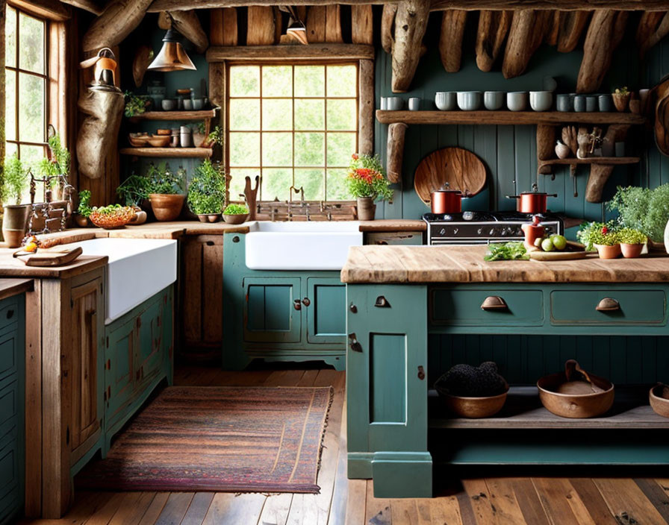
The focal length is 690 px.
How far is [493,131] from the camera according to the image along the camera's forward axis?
566 cm

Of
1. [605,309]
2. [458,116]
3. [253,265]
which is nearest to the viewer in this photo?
[605,309]

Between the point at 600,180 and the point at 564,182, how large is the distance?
0.94 feet

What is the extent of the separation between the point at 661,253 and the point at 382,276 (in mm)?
1342

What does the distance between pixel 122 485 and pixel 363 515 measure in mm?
982

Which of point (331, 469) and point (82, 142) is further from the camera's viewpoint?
point (82, 142)

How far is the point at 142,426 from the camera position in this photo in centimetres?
347

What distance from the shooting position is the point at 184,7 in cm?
475

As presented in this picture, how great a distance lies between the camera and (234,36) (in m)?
5.59

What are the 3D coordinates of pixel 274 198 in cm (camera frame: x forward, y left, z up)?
(574, 50, 53)

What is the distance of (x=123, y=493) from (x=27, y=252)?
1.06 metres

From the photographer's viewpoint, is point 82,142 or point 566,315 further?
point 82,142

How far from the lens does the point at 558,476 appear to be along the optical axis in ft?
9.31

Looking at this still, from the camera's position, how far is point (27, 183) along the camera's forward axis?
423 centimetres

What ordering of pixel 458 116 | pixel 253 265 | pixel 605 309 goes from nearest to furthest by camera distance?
pixel 605 309 → pixel 253 265 → pixel 458 116

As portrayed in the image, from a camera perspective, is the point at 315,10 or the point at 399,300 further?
the point at 315,10

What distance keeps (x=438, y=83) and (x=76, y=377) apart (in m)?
3.97

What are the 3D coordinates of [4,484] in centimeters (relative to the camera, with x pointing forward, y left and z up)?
(234, 112, -76)

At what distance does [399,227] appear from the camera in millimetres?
4980

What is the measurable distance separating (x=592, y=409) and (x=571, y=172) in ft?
10.8

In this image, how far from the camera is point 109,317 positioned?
3.00 m

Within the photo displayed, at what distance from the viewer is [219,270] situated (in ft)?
15.7

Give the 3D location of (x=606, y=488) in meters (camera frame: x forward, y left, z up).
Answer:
(2.71, -1.07, -0.89)
